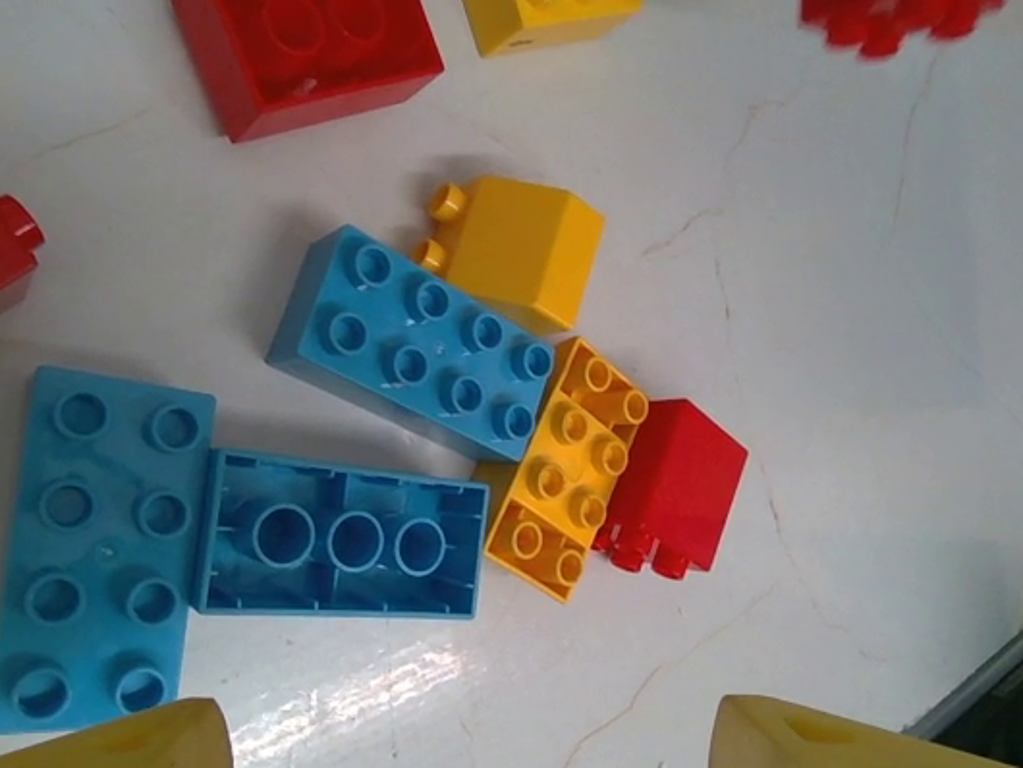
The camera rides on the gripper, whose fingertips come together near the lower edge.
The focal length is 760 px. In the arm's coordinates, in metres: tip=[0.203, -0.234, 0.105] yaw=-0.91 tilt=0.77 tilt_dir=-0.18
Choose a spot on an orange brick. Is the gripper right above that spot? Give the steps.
Orange brick: pixel (572, 466)
Where the gripper would land: (231, 626)
Error right in the image ≈ 0.083 m
Error up in the image ≈ 0.035 m
Image right, in the arm's axes = (cos(yaw), sin(yaw)) = (cos(-0.91), sin(-0.91)) = (0.614, -0.790)
Image up, in the arm's axes = (-sin(yaw), cos(yaw)) = (0.790, 0.614)
Move = error right · image right + error up · image up = 0.083 · (0.614, -0.790) + 0.035 · (0.790, 0.614) = (0.079, -0.044) m
Target = tip + move = (0.203, -0.234) + (0.079, -0.044) = (0.282, -0.278) m
Distance to move = √(0.079² + (-0.044)²) = 0.090 m
Lined up (within 0.02 m)? 0.090 ≥ 0.02, so no
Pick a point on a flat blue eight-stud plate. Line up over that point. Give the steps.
Flat blue eight-stud plate: pixel (89, 552)
Where the gripper would land: (231, 626)
Error right in the image ≈ -0.032 m
Error up in the image ≈ 0.020 m
Image right, in the arm's axes = (cos(yaw), sin(yaw)) = (cos(-0.91), sin(-0.91)) = (0.614, -0.790)
Image up, in the arm's axes = (-sin(yaw), cos(yaw)) = (0.790, 0.614)
Move = error right · image right + error up · image up = -0.032 · (0.614, -0.790) + 0.020 · (0.790, 0.614) = (-0.004, 0.038) m
Target = tip + move = (0.203, -0.234) + (-0.004, 0.038) = (0.199, -0.196) m
Distance to move = √((-0.004)² + 0.038²) = 0.038 m
Lined up before moving (within 0.02 m)? 0.038 ≥ 0.02, so no
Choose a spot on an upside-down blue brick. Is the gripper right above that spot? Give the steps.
Upside-down blue brick: pixel (344, 543)
Where the gripper would land: (231, 626)
Error right in the image ≈ 0.018 m
Error up in the image ≈ 0.019 m
Image right, in the arm's axes = (cos(yaw), sin(yaw)) = (cos(-0.91), sin(-0.91)) = (0.614, -0.790)
Image up, in the arm's axes = (-sin(yaw), cos(yaw)) = (0.790, 0.614)
Move = error right · image right + error up · image up = 0.018 · (0.614, -0.790) + 0.019 · (0.790, 0.614) = (0.026, -0.003) m
Target = tip + move = (0.203, -0.234) + (0.026, -0.003) = (0.229, -0.237) m
Distance to move = √(0.026² + (-0.003)²) = 0.026 m
Lined up (within 0.02 m)? 0.026 ≥ 0.02, so no
